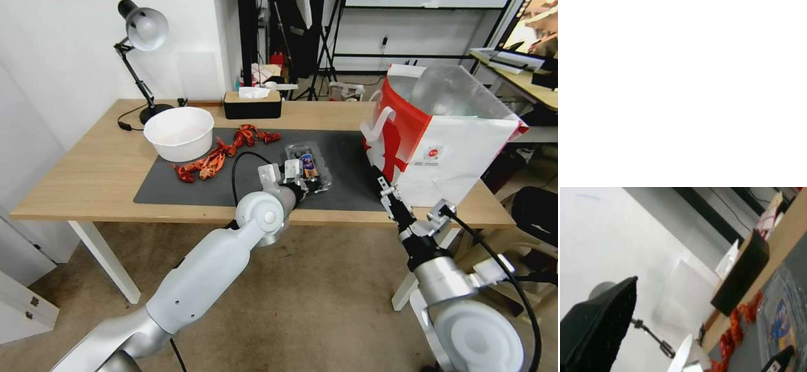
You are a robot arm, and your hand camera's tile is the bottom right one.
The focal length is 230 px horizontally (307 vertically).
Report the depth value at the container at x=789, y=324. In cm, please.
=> The camera is 37.7 cm from the container at x=789, y=324.
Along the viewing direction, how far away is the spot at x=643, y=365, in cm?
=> About 127.6 cm from the camera.
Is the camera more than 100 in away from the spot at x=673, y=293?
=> No.
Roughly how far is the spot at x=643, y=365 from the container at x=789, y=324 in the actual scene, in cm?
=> I get 102.7 cm.
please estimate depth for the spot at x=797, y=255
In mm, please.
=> Approximately 513 mm.
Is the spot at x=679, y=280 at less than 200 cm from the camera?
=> Yes.
